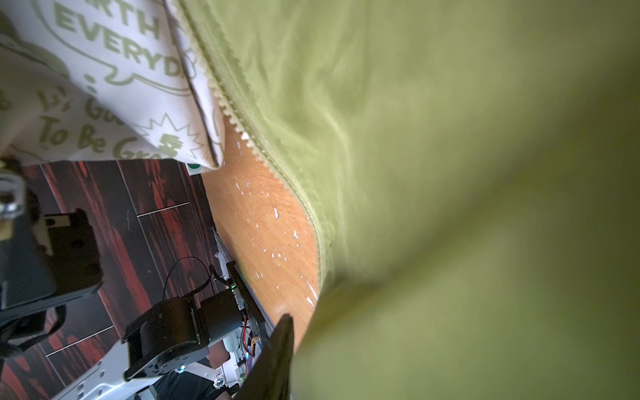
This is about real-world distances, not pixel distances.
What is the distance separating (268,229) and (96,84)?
0.130 meters

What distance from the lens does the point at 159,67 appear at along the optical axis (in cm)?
11.1

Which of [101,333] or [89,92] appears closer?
[89,92]

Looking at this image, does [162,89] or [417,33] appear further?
[162,89]

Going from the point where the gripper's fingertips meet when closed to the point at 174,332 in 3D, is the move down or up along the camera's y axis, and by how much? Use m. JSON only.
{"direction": "down", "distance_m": 0.117}

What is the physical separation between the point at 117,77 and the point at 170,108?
24 millimetres

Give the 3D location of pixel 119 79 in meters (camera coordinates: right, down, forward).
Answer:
(-0.103, -0.055, 0.111)

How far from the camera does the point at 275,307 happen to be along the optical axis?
248 millimetres

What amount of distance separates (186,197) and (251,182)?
1.653 feet

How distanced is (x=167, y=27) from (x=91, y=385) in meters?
0.422

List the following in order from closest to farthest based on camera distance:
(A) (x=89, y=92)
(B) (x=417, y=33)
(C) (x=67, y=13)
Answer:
(B) (x=417, y=33)
(C) (x=67, y=13)
(A) (x=89, y=92)

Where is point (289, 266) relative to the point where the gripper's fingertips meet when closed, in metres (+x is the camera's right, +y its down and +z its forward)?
(-0.027, -0.001, 0.076)

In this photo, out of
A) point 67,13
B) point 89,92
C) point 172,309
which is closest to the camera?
point 67,13

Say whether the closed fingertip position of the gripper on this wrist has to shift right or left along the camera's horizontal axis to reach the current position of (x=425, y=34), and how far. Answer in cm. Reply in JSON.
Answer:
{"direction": "right", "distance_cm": 2.1}

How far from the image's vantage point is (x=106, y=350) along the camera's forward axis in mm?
549

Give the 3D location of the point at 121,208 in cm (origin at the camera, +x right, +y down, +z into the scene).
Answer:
(-48.0, 2.4, 52.4)

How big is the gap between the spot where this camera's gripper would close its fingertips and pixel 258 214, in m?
0.130

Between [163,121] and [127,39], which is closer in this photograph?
[127,39]

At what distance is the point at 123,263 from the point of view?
0.541 m

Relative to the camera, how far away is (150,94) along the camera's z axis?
11.8 centimetres

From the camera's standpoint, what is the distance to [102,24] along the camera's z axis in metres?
0.097

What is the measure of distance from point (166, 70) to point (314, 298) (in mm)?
145

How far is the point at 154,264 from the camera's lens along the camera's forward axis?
22.74 inches

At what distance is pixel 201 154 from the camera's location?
0.143 m

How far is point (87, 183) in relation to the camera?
0.487m

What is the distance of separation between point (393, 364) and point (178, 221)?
0.670m

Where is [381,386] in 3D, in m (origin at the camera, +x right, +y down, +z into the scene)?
(0.015, 0.049, 0.062)
